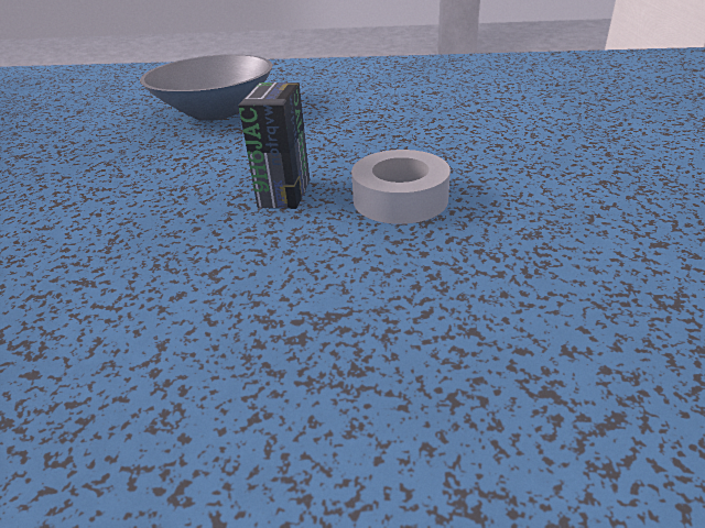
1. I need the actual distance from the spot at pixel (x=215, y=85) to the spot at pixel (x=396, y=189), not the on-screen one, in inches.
10.6 in
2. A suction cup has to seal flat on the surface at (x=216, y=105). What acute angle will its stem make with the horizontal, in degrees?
45°
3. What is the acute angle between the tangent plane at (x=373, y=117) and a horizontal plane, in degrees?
0°
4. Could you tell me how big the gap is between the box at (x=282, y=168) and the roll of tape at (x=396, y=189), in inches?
1.2 in
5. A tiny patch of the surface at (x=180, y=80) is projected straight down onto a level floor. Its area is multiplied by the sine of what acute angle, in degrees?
43°
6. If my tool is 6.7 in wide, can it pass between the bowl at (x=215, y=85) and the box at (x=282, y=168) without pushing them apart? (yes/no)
No
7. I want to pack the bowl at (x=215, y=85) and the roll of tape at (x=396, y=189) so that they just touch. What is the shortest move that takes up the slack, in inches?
5.7 in
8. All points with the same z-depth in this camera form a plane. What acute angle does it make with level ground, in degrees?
54°
